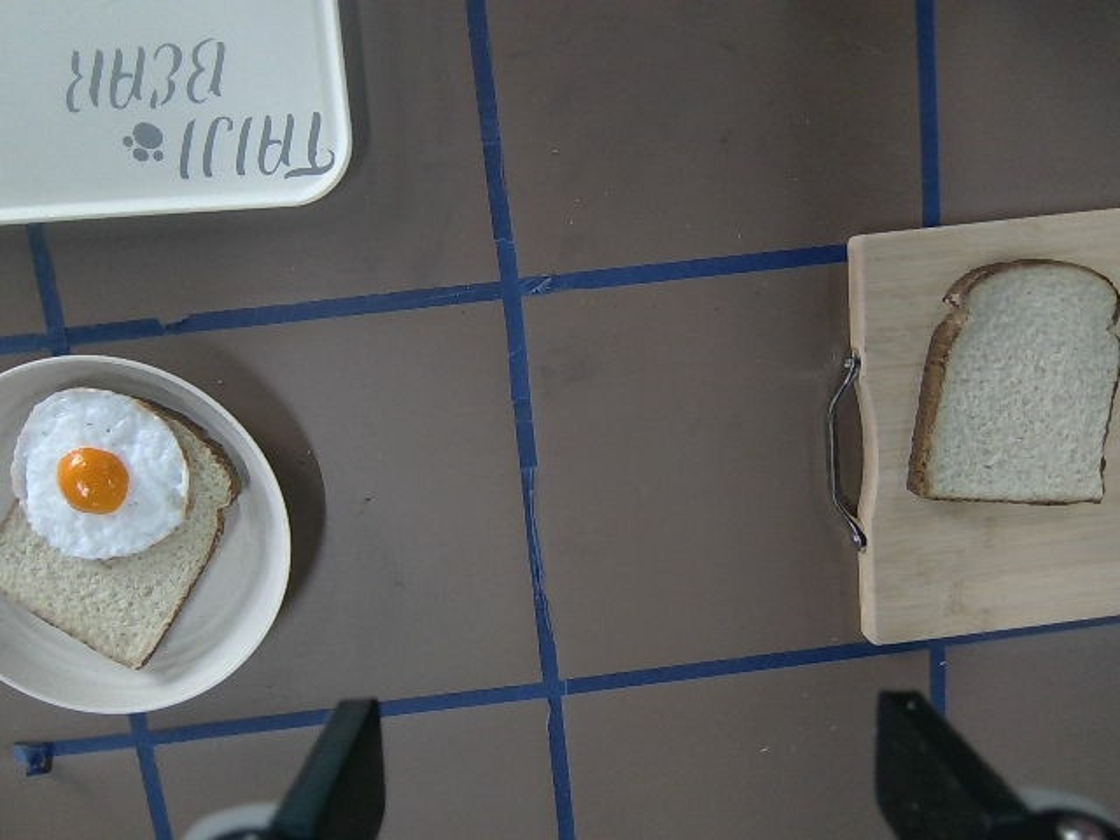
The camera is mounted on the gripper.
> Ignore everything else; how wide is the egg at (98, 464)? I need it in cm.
9.1 cm.
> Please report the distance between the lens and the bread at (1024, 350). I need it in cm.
44.4 cm.
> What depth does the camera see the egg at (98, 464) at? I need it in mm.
421 mm.
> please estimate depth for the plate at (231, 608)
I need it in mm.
461 mm.
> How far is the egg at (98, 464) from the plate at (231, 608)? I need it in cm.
10.7 cm.
